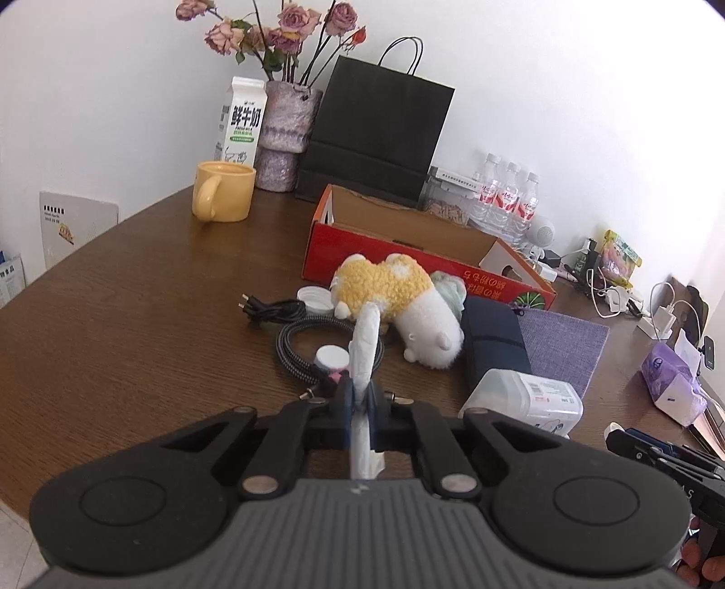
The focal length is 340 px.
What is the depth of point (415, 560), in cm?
4.0
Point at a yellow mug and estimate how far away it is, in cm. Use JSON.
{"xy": [225, 185], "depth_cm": 44.1}
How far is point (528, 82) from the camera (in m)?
0.645
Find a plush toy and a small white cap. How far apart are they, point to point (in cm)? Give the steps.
Plush toy: pixel (406, 297), depth ≈ 31.0 cm
Small white cap: pixel (316, 297), depth ≈ 33.2 cm
Offset in the image plane ≈ 8.6 cm
Depth offset = 33.2 − 31.0 = 2.2 cm
Total distance = √(offset in the image plane² + depth offset²) = √(8.6² + 2.2²) = 8.9 cm
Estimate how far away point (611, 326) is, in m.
0.618
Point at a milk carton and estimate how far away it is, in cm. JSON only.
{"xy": [243, 111], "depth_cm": 55.1}
